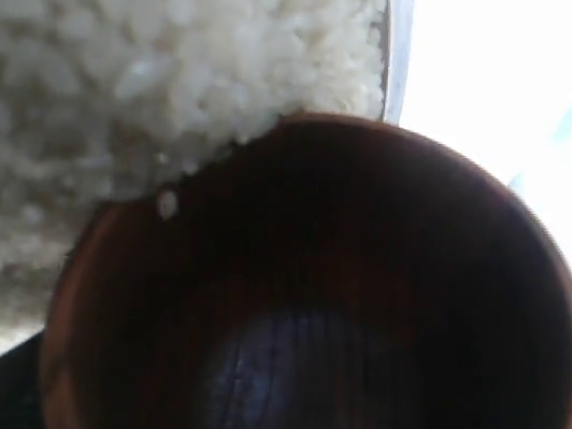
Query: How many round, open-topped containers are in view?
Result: Just one
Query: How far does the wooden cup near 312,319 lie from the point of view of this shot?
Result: 123 mm
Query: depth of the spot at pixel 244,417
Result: 112 mm
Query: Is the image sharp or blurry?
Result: Rather blurry
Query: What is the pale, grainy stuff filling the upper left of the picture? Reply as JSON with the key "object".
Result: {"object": "white rice"}
